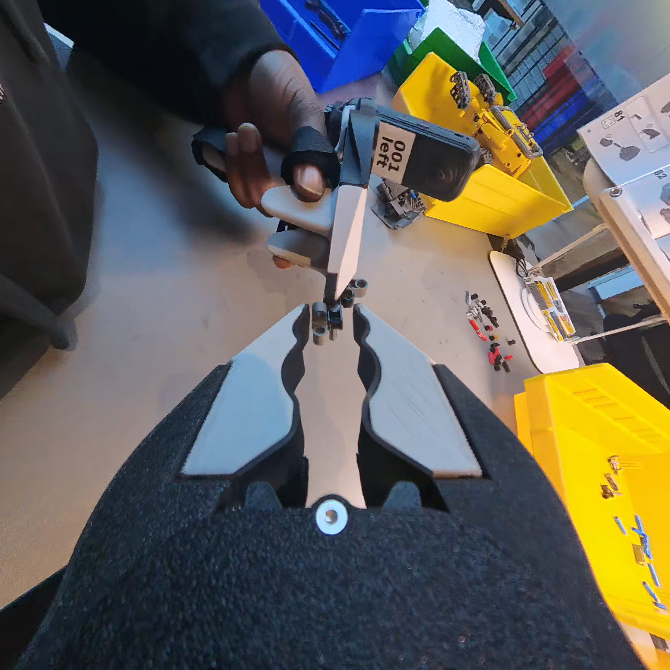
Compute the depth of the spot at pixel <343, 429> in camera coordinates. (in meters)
approx. 0.227 meters
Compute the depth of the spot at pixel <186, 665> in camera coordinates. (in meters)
approx. 0.037 meters
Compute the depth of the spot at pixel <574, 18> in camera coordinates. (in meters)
approx. 3.509 meters
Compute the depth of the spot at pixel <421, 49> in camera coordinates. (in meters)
approx. 0.505 meters
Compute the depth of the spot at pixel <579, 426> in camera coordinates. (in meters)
approx. 0.392 meters
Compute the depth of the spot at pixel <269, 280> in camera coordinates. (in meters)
approx. 0.244 meters
